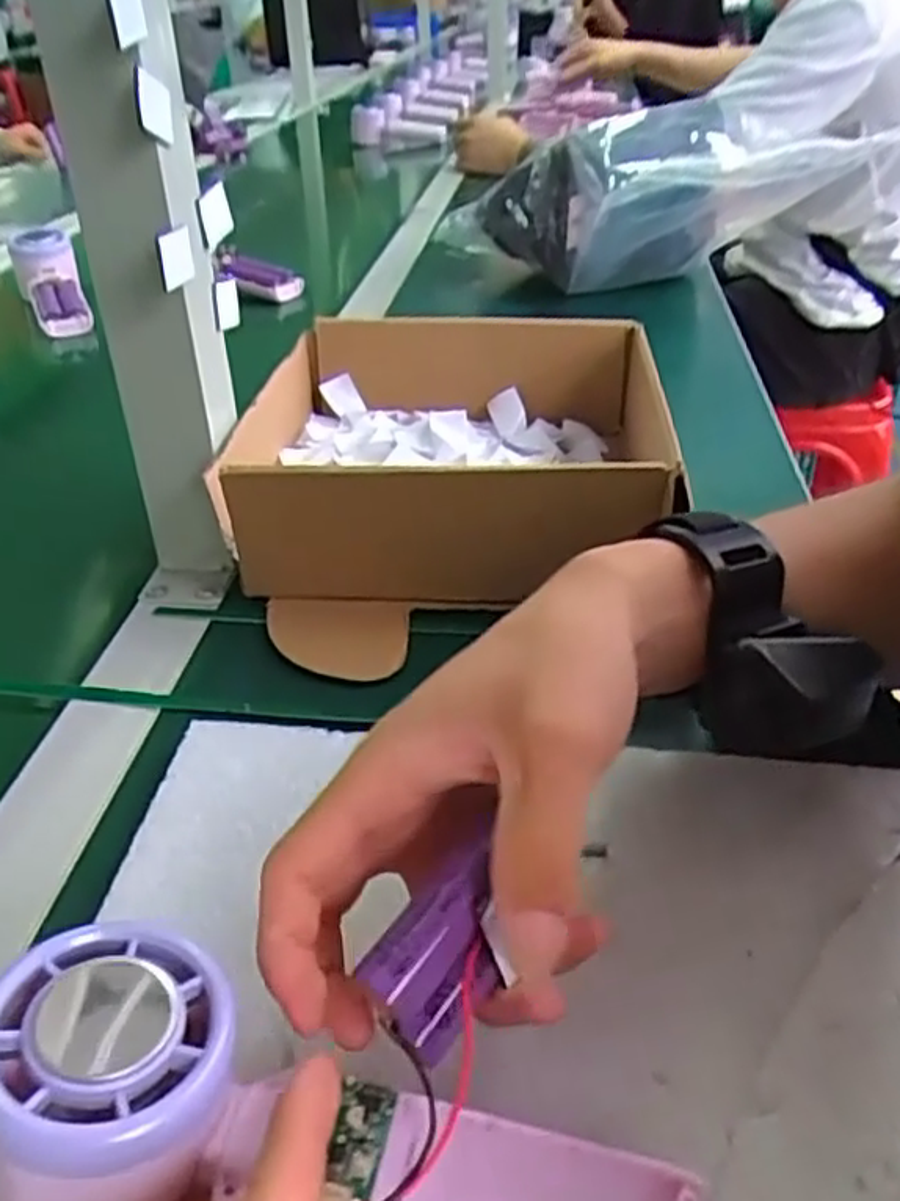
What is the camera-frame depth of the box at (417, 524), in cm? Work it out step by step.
Edge pixels: (204, 485), (687, 485)
Real size parallel to the image plane ≈ 26.3 cm
Apparent size = 687 - 204 = 483 px
Focal length ≈ 940 px
Distance from the camera = focal length × real size / apparent size = 940 × 26.3 / 483 = 51.2 cm
